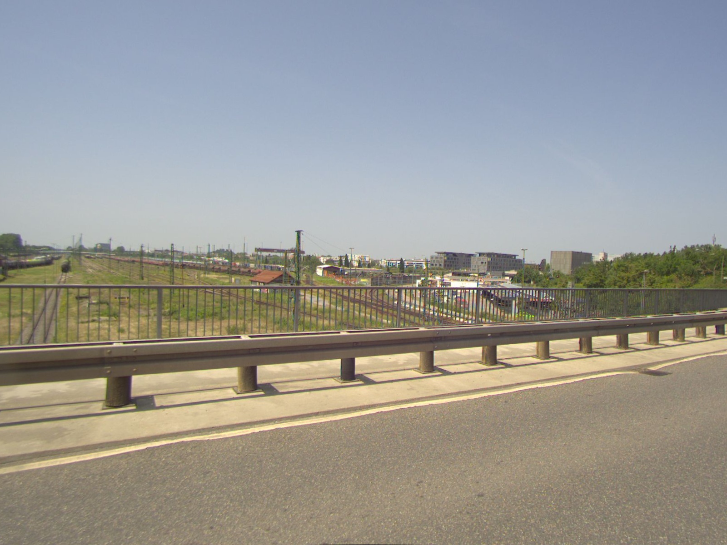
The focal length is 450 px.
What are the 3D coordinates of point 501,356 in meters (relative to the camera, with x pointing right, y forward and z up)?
(2.38, 7.61, -1.37)

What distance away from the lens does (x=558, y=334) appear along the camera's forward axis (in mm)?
7796

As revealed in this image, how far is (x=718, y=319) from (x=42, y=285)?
1502cm

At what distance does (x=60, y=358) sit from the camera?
1644 inches

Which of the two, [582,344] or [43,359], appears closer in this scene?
[582,344]

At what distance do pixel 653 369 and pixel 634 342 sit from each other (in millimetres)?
2139

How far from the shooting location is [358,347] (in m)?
5.71

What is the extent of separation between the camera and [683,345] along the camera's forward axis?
979 centimetres

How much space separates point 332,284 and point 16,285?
4.89 meters

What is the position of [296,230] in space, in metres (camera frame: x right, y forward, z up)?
(-10.10, 67.41, 6.12)

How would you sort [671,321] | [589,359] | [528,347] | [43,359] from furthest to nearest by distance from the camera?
[43,359], [671,321], [528,347], [589,359]

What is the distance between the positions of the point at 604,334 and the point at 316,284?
6.88 meters

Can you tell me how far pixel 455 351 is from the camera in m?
7.87

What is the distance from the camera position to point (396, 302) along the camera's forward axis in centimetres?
956

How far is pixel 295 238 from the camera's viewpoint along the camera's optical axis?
6759 cm

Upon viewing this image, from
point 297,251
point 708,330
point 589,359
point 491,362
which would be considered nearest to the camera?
point 491,362

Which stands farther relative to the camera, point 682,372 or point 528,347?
point 528,347

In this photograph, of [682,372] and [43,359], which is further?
[43,359]

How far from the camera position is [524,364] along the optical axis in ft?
23.4

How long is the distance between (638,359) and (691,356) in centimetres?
153

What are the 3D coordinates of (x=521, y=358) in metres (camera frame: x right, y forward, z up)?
(2.73, 7.66, -1.41)

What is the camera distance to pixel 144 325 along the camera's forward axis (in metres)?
60.8

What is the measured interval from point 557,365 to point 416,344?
2.74 metres
